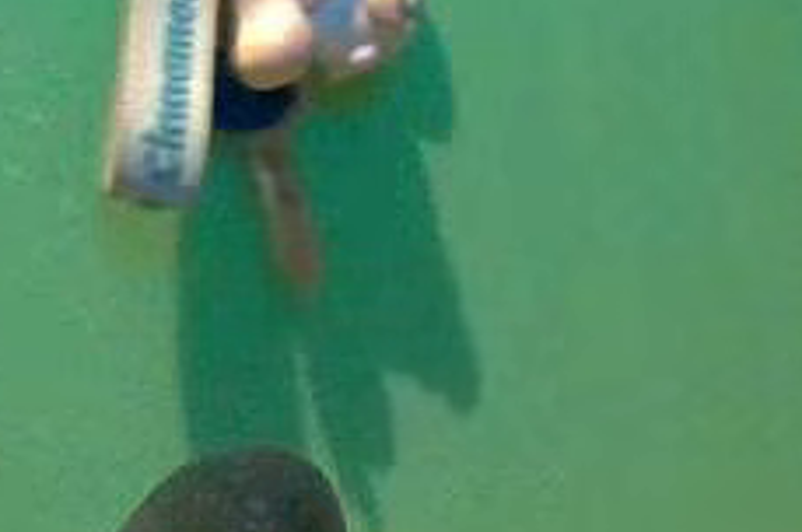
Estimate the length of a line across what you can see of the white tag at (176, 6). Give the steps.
Real span ≈ 1.4 cm
Edge pixels: (129, 0), (216, 11)
Apparent span = √((216 − 129)² + (11 − 0)²) = 88 px
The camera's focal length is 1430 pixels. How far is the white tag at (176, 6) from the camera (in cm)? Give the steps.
Distance = focal length × real span ÷ apparent span = 1430 × 1.4 ÷ 88 = 22.7 cm
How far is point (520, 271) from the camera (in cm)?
32.0
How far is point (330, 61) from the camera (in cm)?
25.8
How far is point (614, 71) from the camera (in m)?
0.328
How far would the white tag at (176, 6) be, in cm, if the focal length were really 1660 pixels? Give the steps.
Distance = focal length × real span ÷ apparent span = 1660 × 1.4 ÷ 88 = 26.4 cm
